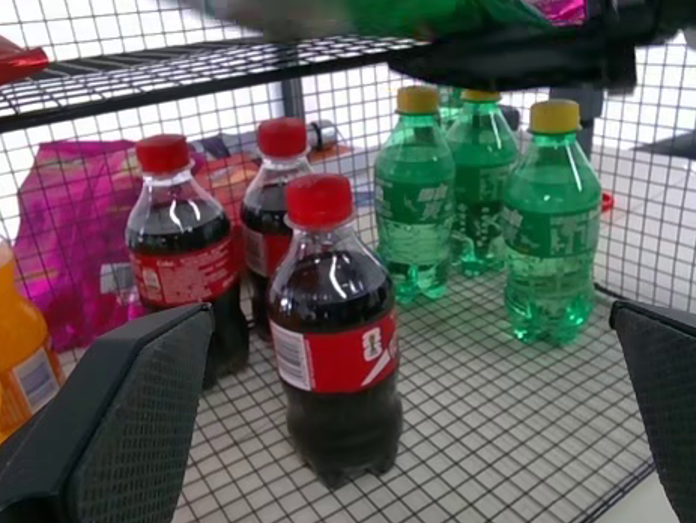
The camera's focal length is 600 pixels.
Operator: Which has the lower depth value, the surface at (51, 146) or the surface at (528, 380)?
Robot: The surface at (528, 380).
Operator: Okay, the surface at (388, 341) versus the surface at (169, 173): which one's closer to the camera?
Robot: The surface at (388, 341).
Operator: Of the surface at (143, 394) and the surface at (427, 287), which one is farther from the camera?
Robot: The surface at (427, 287).
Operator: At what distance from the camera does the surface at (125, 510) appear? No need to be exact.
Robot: About 7 cm.
